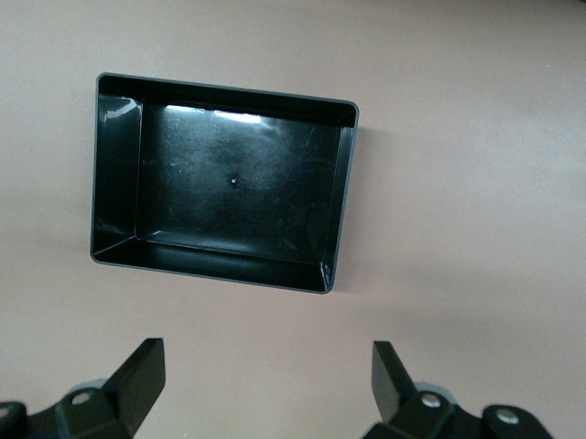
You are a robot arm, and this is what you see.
The spot at (137, 226) lies at roughly 54.9 centimeters from the camera.
From the viewpoint of this photo, the spot at (468, 295) is 54.9 centimeters away.
As the crow flies, the spot at (468, 295) to the spot at (154, 410) is 55.3 centimeters.
The distance between the lens and the spot at (154, 410) is 60.0 centimeters.
The spot at (560, 97) and the spot at (137, 226) sit about 65.2 centimeters from each other.
In camera coordinates, the spot at (525, 235) has a depth of 53.1 centimeters.
Going straight from the spot at (447, 423) to the spot at (268, 379) covers 53.5 centimeters.
